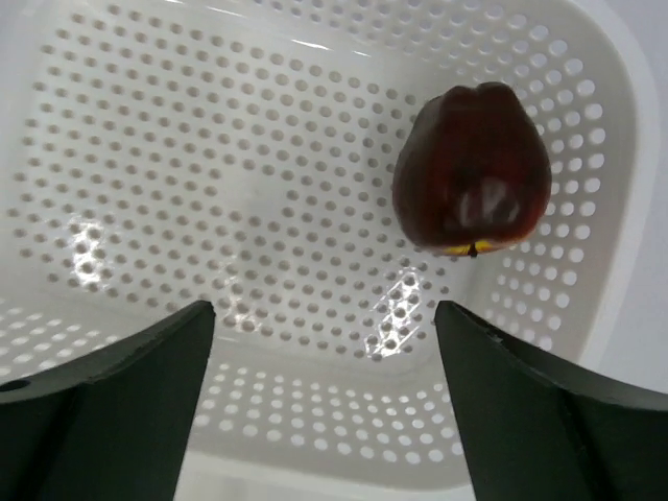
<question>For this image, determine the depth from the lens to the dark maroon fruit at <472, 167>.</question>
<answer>0.166 m</answer>
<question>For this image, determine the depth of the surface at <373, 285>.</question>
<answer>0.254 m</answer>
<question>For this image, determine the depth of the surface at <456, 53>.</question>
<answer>0.219 m</answer>
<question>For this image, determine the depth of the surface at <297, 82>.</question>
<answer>0.239 m</answer>
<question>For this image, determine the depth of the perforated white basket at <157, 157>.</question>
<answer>0.238 m</answer>
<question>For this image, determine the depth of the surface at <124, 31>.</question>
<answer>0.229 m</answer>
